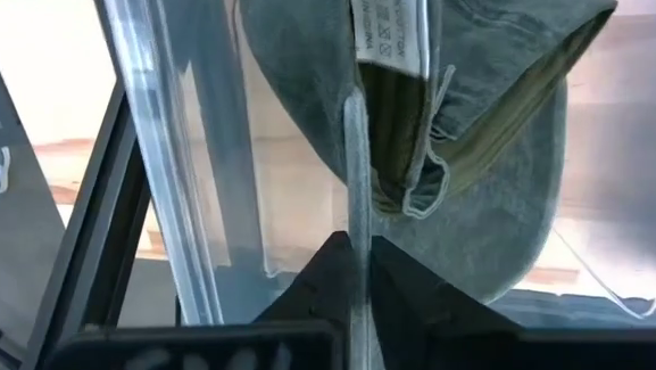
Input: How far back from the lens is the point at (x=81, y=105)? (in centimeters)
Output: About 28.2 cm.
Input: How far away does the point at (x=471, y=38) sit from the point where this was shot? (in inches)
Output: About 6.1 in.
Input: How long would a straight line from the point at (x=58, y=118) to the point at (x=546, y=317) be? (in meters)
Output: About 0.431 m.
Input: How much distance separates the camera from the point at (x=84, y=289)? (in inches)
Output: About 5.0 in.
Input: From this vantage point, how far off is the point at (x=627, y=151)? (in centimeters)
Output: About 23.4 cm.
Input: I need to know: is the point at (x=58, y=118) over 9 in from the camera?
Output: Yes.
